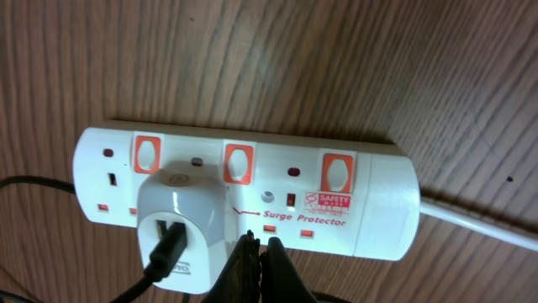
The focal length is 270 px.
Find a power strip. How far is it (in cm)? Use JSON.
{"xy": [322, 193], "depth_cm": 14.9}
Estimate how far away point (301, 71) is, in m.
0.153
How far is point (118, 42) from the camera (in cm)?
16.1
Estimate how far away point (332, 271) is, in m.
0.200
